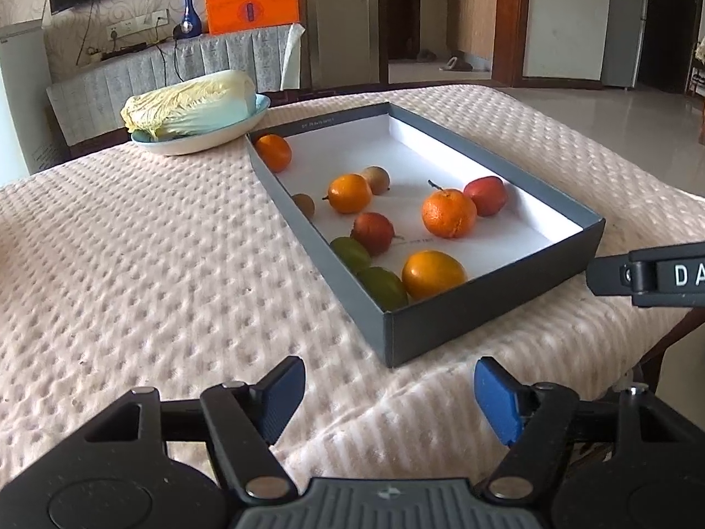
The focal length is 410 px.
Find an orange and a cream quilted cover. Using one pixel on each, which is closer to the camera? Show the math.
Orange: at (429, 273), depth ≈ 23.0 cm
Cream quilted cover: at (108, 273), depth ≈ 27.9 cm
Depths: 23.0 < 27.9
Closer: orange
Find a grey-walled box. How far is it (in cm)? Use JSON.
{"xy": [411, 151], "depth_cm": 43.2}
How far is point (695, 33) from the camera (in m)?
2.713
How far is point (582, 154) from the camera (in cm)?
44.3
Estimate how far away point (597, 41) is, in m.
2.457
